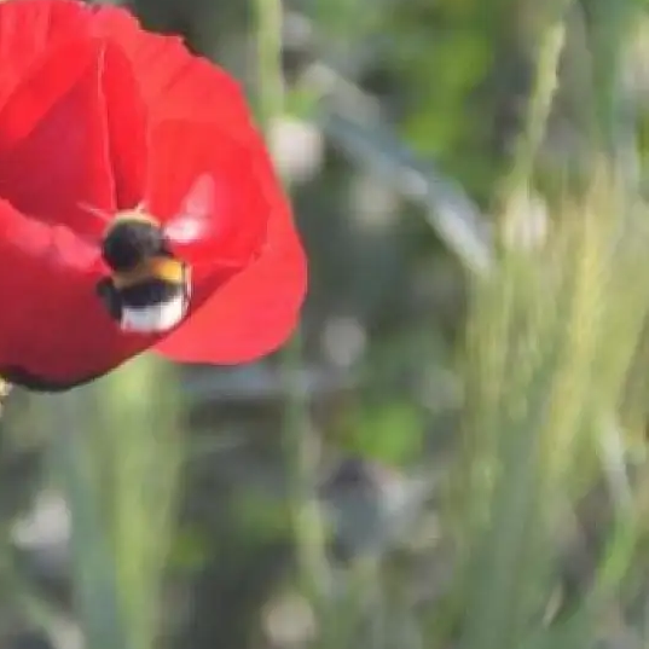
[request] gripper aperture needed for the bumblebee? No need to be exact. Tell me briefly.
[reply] The bumblebee: about 12 mm.
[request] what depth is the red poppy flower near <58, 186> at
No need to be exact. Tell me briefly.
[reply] Depth: 435 mm.
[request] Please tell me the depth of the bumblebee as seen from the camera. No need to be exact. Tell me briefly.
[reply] Estimated at 413 mm.
